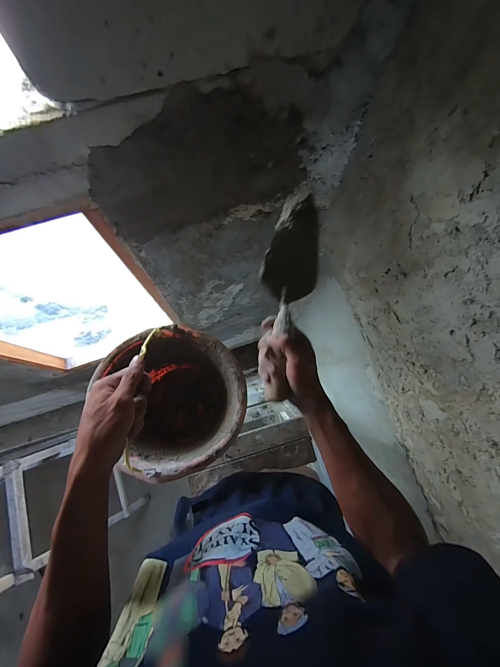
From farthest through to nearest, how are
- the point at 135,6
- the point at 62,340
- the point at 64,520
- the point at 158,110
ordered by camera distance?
the point at 62,340 > the point at 158,110 > the point at 135,6 > the point at 64,520

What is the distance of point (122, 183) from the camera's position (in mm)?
642

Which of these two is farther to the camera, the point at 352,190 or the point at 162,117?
the point at 352,190

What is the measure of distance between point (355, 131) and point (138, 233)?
0.620 m

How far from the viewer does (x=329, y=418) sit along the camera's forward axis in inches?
15.88

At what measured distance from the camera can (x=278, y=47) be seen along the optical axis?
1.651ft

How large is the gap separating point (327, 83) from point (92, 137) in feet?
1.568

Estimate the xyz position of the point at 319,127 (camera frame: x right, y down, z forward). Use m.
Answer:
(0.165, -0.488, 0.686)

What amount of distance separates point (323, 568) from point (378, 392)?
0.830 meters

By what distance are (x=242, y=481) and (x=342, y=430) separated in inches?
10.36

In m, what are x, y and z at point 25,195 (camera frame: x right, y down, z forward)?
(-0.453, -0.278, 0.583)

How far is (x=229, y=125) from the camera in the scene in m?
0.607

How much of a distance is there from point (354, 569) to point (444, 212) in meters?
0.591

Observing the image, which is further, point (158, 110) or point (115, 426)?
point (158, 110)

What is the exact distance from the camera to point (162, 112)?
544 mm

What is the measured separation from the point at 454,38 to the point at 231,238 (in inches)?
26.03

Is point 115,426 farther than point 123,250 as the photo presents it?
No

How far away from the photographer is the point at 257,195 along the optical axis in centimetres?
81.4

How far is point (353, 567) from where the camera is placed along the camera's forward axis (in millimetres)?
266

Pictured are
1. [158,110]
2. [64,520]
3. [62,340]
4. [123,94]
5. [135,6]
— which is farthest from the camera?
[62,340]

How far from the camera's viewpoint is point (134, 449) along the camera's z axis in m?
0.556

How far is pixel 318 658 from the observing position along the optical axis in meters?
0.259

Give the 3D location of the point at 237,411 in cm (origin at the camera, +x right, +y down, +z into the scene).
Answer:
(-2.3, 14.8, 54.6)
